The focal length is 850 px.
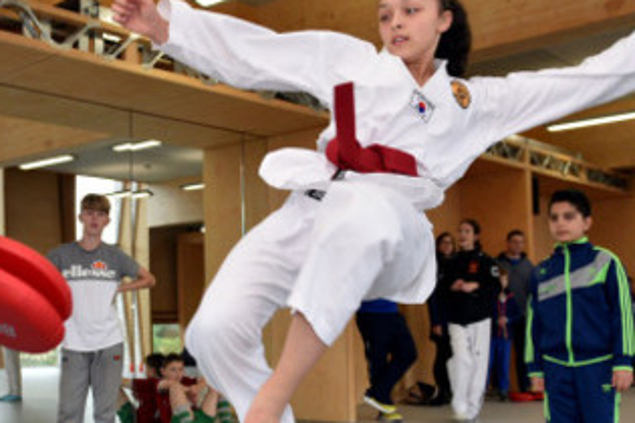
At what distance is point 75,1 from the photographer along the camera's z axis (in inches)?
235

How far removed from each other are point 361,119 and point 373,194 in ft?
0.84

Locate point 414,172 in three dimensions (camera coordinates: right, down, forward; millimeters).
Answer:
(227, -91, 2093)

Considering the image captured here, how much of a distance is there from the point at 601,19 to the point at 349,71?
16.3ft

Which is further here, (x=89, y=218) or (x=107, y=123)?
(x=107, y=123)

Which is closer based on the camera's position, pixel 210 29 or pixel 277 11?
pixel 210 29

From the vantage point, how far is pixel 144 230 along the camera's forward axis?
765 centimetres

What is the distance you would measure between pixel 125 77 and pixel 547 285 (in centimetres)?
336

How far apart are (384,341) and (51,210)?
2.97 m

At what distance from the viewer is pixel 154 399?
24.5 ft

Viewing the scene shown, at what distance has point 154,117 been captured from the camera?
7672 mm

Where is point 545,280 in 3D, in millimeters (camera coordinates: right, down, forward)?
(1249, 393, 4869)

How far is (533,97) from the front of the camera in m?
2.43

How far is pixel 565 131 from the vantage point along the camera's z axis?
14.2m

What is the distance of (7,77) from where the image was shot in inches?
244

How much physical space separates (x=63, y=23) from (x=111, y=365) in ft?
8.00

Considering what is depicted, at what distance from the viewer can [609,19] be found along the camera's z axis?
6542mm

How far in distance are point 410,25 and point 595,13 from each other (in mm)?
4819

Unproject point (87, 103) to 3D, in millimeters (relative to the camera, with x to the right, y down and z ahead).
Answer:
(-1900, -890, 7008)

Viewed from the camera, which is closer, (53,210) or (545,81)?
(545,81)

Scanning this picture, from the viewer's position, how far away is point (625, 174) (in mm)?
15715

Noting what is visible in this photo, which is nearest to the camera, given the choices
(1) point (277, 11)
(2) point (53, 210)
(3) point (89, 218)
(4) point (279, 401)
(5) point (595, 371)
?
(4) point (279, 401)

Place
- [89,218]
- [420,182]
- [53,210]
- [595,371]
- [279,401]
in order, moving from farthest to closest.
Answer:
[53,210] > [89,218] > [595,371] > [420,182] > [279,401]
